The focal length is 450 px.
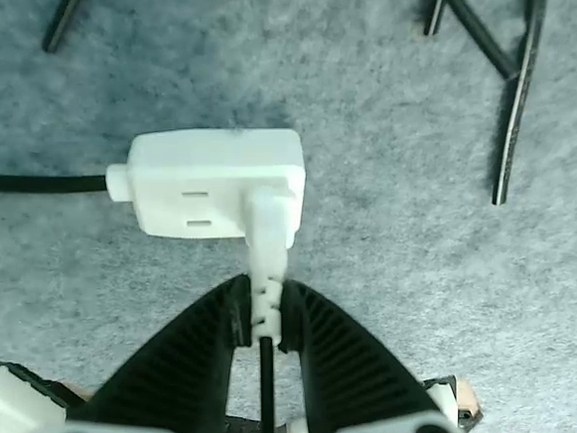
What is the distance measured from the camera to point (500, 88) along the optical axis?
0.435 feet

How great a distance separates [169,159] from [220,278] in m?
0.07

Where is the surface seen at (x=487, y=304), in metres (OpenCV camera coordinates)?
(0.093, 0.041, 0.209)

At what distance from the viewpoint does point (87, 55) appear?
115mm

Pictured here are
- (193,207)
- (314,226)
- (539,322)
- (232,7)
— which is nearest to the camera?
(232,7)

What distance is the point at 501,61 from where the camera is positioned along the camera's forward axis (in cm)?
9.7

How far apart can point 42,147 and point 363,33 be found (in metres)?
0.10

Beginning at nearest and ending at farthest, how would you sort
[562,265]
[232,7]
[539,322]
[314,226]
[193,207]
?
[232,7] → [193,207] → [314,226] → [562,265] → [539,322]

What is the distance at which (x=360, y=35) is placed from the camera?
118 millimetres

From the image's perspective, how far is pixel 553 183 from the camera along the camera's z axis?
16.1cm

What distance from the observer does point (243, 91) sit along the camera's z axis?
0.412ft

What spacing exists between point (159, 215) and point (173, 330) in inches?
1.61

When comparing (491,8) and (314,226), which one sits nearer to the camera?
(491,8)

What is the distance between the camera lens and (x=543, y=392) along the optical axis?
11.17 inches

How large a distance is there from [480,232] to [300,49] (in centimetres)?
10.5

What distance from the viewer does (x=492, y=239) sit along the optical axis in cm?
17.9

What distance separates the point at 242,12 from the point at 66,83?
0.05m

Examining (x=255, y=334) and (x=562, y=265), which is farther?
(x=562, y=265)

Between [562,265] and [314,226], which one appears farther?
[562,265]

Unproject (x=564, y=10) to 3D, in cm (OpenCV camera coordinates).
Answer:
(7.5, -5.6, 11.8)

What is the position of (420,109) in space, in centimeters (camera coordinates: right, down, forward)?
(4.0, -3.2, 13.5)

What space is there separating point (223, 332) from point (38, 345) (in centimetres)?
12.9

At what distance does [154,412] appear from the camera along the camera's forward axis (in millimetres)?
82
